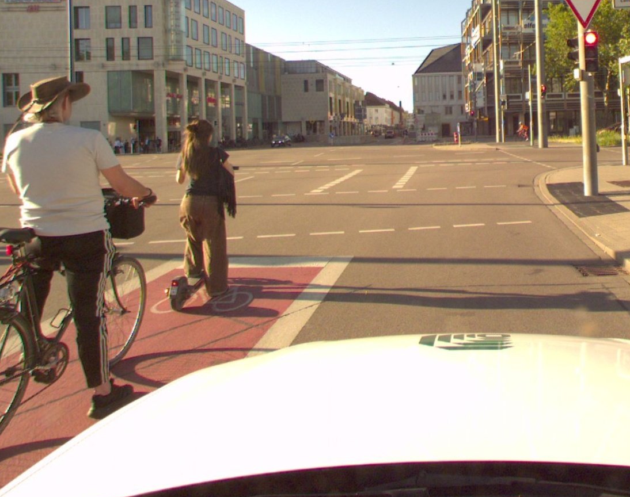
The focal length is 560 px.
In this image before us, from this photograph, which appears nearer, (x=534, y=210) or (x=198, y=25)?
(x=534, y=210)

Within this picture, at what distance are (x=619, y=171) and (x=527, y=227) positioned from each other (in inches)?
341

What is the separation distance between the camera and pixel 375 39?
106 feet

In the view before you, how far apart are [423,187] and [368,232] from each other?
5406 mm

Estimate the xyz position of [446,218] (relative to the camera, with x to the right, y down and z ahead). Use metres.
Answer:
(2.06, -0.39, 8.73)

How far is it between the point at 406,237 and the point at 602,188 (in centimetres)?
587

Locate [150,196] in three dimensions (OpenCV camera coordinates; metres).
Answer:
(-0.94, -0.33, 3.71)

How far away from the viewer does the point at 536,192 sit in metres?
11.3

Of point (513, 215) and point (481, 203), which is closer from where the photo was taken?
point (513, 215)

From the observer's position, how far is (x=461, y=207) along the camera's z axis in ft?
32.2

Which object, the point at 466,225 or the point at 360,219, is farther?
the point at 360,219

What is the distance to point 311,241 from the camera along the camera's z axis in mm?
7762

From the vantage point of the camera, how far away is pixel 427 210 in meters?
9.62

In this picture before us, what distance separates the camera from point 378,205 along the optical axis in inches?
419

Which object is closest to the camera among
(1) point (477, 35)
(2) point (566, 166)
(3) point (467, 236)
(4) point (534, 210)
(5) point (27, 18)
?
(3) point (467, 236)

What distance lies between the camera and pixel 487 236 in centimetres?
739

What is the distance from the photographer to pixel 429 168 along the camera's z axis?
18661 millimetres

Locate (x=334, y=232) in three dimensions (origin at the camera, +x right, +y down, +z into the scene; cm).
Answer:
(32, -22, 832)

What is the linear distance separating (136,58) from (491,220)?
64392 millimetres

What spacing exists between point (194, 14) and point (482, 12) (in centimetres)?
3633

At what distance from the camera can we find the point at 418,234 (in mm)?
7708

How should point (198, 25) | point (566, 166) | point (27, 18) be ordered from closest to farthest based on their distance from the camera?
point (566, 166) → point (27, 18) → point (198, 25)

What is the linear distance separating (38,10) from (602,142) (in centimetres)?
6283
